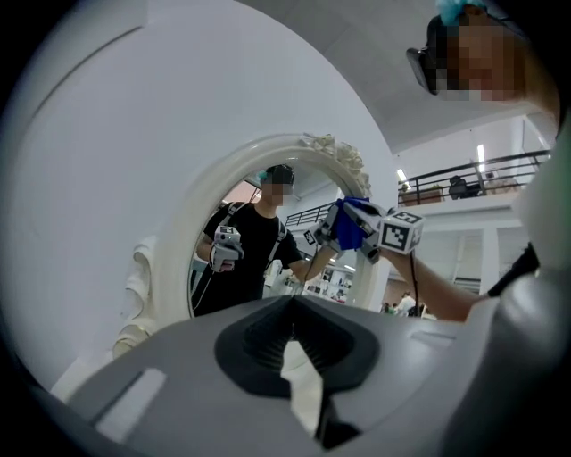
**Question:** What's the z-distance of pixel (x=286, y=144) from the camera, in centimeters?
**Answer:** 25.9 cm

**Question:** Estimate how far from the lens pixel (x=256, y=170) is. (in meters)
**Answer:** 0.247 m

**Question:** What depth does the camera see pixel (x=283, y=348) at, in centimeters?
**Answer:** 8.9 cm

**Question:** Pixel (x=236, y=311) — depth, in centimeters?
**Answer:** 7.6 cm

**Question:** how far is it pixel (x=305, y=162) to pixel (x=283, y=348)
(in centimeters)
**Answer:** 36.5 cm

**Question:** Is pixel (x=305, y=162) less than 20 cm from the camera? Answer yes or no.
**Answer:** no

